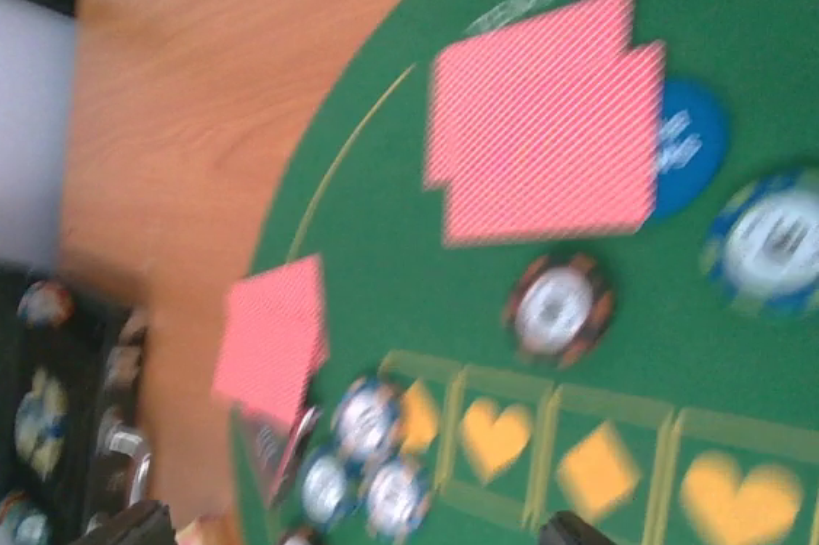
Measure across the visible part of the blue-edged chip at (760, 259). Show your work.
Actual size ≈ 4.1 cm
Edge pixels: (760, 180), (760, 311)
Size in the image = 311 - 180 = 131 px
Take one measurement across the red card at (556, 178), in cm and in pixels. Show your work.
Actual size ≈ 6.5 cm
Edge pixels: (549, 77), (560, 235)
Size in the image = √((560 - 549)² + (235 - 77)²) = 158 px
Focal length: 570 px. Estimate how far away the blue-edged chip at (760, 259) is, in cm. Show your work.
Depth = focal length × actual size / size in the image = 570 × 4.1 / 131 = 17.8 cm
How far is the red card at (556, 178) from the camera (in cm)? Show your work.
Depth = focal length × actual size / size in the image = 570 × 6.5 / 158 = 23.4 cm
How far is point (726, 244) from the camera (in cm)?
17.9
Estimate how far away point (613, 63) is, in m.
0.212
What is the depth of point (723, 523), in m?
0.188
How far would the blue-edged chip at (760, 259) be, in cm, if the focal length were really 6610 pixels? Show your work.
Depth = focal length × actual size / size in the image = 6610 × 4.1 / 131 = 206.9 cm
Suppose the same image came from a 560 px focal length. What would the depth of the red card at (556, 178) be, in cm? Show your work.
Depth = focal length × actual size / size in the image = 560 × 6.5 / 158 = 23.0 cm
